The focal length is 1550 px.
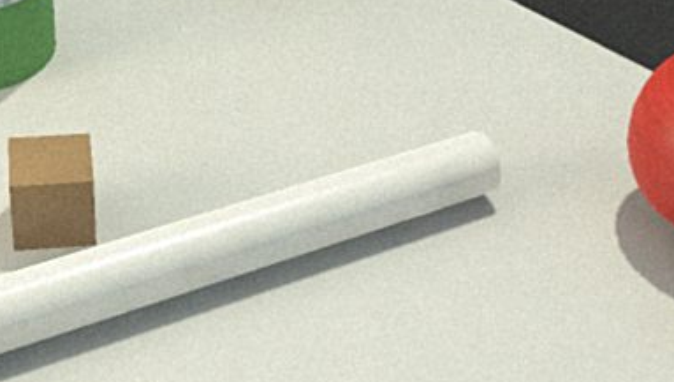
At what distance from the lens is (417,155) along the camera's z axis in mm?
596

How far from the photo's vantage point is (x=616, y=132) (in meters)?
0.661

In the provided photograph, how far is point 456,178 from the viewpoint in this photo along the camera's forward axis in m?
0.597

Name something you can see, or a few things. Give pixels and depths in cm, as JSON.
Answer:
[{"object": "cube", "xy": [51, 192], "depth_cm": 56.6}]

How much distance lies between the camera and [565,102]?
2.220ft

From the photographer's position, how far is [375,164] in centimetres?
59.2

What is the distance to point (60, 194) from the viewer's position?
0.567 m

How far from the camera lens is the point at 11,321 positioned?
52.1 cm
